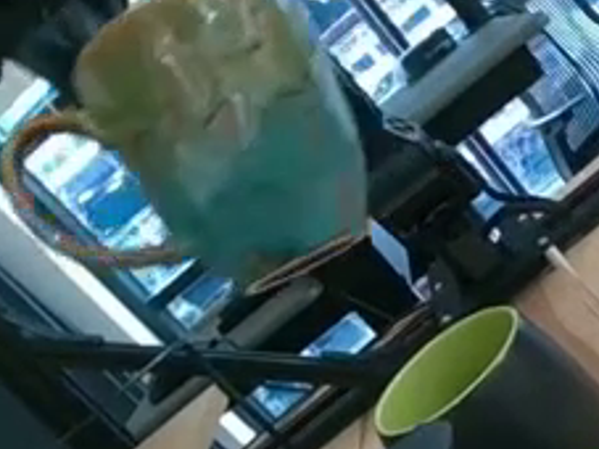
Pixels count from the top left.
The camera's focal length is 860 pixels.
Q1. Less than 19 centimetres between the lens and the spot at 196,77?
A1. No.

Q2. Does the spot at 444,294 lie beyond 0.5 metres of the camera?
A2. Yes.

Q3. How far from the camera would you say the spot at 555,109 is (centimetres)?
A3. Looks like 286.8 centimetres.

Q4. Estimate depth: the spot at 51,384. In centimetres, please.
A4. The spot at 51,384 sits about 78.8 centimetres away.

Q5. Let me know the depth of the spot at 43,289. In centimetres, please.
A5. It's 386.3 centimetres away.

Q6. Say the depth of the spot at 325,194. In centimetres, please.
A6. Its depth is about 37.9 centimetres.

